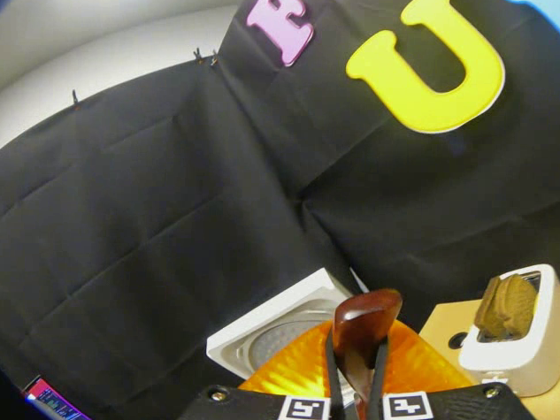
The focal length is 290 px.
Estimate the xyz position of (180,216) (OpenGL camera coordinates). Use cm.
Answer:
(-34.1, -2.6, -92.6)

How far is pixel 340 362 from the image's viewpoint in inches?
4.09

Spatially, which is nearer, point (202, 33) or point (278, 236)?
point (278, 236)

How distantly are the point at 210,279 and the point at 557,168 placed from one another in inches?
38.90

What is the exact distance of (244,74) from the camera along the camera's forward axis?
2.955 feet

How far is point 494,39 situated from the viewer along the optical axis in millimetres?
302

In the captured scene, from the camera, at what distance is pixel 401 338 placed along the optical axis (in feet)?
0.338

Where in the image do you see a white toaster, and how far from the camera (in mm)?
(524, 330), 226 mm

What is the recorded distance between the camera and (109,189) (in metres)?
0.850

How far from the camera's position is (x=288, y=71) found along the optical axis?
742mm

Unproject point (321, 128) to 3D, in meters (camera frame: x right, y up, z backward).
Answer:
(0.106, 0.250, -0.740)

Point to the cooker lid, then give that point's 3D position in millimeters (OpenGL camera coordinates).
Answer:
(275,326), at (-12, -156, -315)

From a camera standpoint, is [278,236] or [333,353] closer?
[333,353]

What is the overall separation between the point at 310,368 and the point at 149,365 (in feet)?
3.224

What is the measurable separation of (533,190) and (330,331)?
518 millimetres

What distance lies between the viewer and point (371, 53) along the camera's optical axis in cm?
51.5

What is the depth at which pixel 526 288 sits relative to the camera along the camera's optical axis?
0.260 meters

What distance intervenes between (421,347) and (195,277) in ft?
2.911

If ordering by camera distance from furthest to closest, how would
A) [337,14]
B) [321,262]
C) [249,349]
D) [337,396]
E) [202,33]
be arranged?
[202,33]
[321,262]
[337,14]
[249,349]
[337,396]
